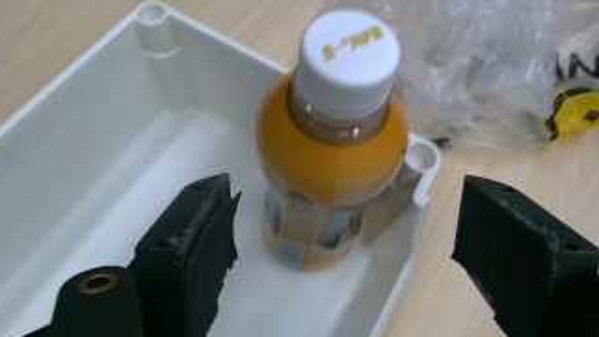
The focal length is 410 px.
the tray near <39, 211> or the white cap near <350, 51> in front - the white cap
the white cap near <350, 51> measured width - 2.8 centimeters
